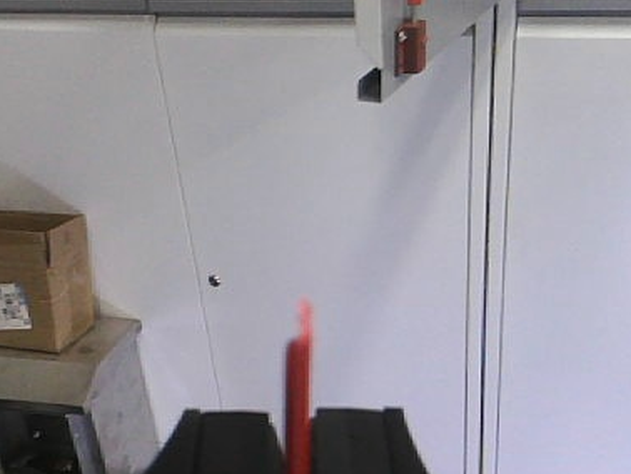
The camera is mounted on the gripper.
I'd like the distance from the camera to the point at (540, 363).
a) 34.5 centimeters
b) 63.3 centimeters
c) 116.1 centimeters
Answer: c)
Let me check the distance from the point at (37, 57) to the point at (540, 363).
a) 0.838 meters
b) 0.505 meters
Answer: a)
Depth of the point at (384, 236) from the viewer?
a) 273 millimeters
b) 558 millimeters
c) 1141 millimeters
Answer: c)
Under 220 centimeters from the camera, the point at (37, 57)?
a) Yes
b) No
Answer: a)
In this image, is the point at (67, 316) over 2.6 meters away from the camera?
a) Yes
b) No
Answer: b)
